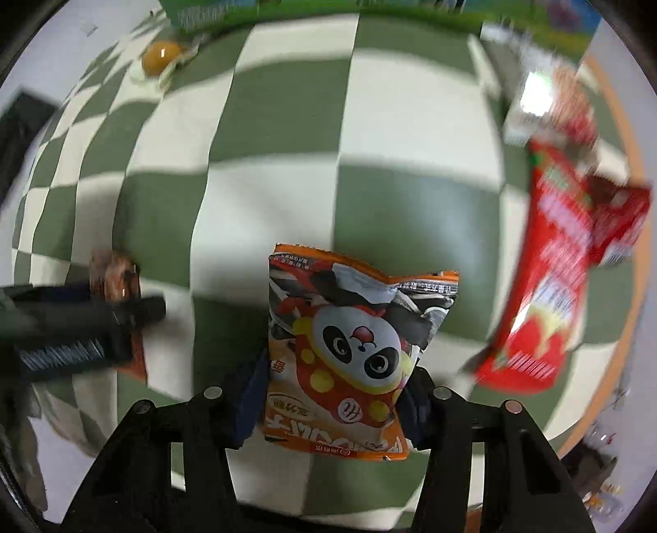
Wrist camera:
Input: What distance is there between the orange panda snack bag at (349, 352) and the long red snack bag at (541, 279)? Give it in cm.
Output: 10.7 cm
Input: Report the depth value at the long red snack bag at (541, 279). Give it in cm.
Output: 9.7 cm
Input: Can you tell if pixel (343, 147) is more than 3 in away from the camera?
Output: yes
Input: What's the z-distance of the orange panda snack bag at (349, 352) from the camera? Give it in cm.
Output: 9.3 cm
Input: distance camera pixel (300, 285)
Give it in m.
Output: 0.094 m
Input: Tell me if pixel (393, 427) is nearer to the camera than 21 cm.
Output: yes
